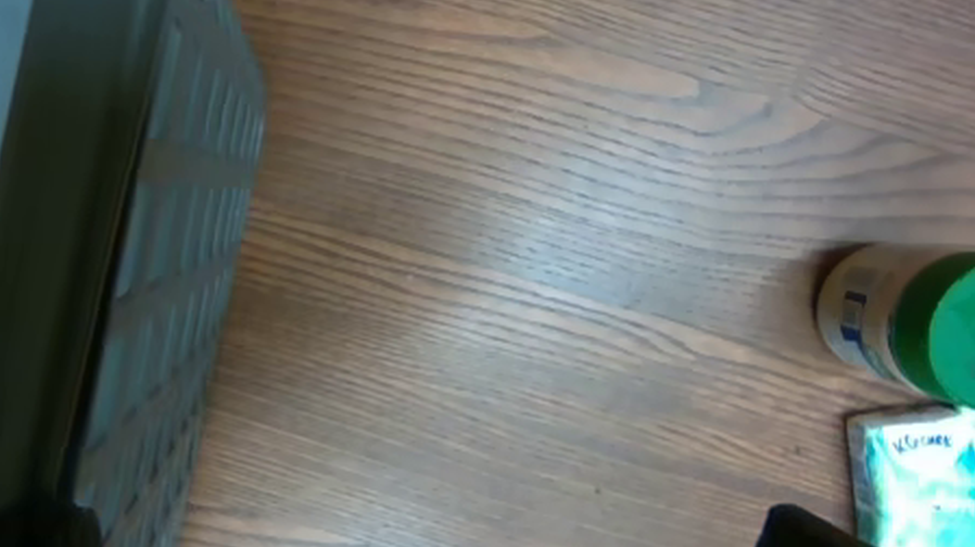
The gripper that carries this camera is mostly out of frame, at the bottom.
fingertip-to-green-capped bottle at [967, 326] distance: 11.6in
